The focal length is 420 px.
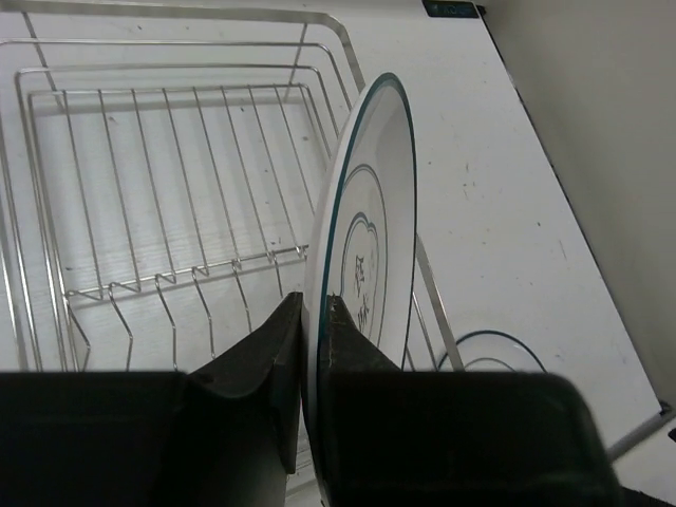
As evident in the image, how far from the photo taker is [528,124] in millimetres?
648

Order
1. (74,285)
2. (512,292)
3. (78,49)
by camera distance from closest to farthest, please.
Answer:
(74,285)
(78,49)
(512,292)

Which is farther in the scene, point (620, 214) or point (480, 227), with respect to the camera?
point (620, 214)

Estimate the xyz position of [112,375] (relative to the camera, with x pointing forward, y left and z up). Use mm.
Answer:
(34, 18, -10)

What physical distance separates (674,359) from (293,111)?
65.8 centimetres

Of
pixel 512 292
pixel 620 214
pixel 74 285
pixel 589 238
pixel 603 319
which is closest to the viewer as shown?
pixel 74 285

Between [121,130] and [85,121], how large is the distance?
0.03m

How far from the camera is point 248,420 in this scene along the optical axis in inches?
1.94

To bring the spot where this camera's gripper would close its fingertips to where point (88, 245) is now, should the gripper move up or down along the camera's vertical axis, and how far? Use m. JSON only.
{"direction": "up", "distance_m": 0.028}

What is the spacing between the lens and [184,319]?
38.9 cm

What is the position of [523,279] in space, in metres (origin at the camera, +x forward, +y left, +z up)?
(0.550, -0.258, -0.029)

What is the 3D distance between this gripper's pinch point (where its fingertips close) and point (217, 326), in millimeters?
273

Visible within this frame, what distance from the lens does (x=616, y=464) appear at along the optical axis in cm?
51.3

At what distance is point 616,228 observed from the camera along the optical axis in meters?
0.64

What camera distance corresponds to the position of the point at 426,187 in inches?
21.14

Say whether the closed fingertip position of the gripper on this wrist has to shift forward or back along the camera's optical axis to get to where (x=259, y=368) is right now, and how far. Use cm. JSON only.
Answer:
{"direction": "back", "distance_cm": 6.8}

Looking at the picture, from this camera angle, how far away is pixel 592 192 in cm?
66.2

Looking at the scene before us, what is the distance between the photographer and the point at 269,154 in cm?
46.8

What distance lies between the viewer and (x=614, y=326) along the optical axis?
585 millimetres

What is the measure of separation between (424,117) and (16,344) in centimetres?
52.5

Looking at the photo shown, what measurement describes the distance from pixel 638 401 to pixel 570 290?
6.85 inches

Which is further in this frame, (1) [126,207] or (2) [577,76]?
(2) [577,76]

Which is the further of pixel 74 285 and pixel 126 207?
pixel 126 207

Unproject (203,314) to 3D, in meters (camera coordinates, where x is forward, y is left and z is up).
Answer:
(0.397, 0.121, -0.054)

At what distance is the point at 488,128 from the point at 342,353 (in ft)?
2.00

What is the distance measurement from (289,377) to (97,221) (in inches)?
14.52

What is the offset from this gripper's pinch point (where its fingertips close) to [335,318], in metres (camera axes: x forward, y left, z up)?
(-0.034, -0.007, 0.000)
